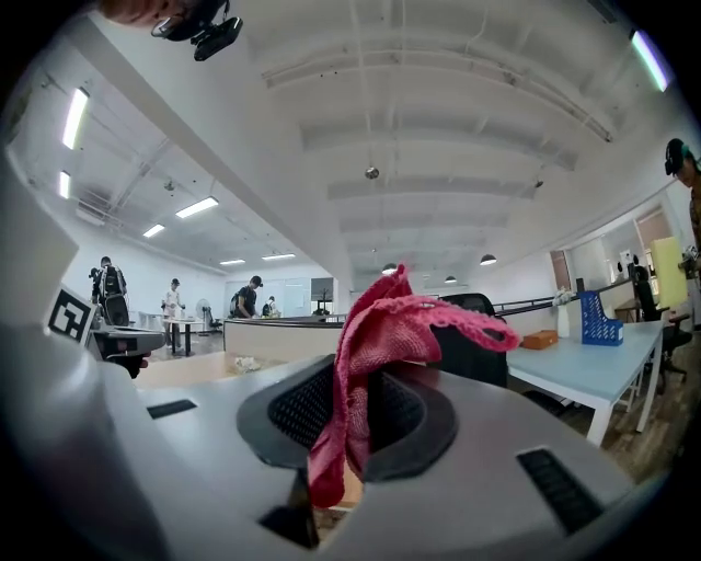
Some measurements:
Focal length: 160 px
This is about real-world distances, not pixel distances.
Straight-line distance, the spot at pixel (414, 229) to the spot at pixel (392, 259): 1.70 meters.
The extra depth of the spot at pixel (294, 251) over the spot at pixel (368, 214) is 1.27 meters.
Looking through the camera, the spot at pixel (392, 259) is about 6.07 meters away.
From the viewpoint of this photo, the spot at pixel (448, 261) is 5.76 meters away.
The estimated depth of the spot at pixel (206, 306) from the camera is 4.69 meters.
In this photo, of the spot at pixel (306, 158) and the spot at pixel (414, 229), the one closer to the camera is the spot at pixel (306, 158).
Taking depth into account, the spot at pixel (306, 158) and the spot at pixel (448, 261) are 5.76 meters apart.
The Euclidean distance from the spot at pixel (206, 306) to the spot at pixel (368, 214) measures 6.19 meters.
